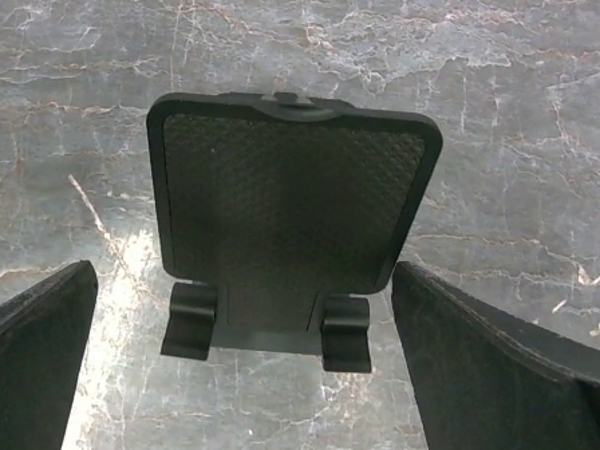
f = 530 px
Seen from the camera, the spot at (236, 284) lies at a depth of 0.16 m.
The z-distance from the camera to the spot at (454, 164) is 0.25 m.
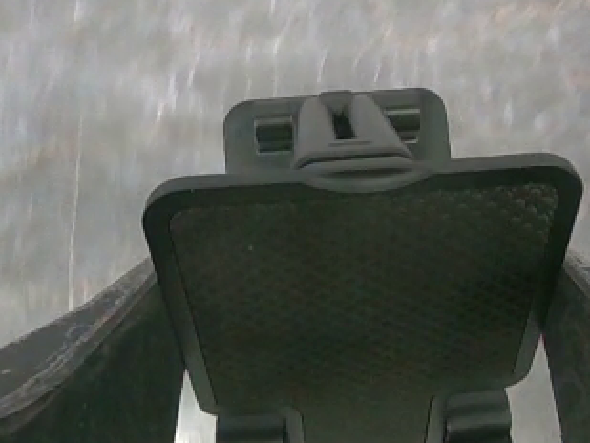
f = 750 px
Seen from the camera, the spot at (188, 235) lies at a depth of 0.12 m.
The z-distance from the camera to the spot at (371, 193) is 0.12 m.
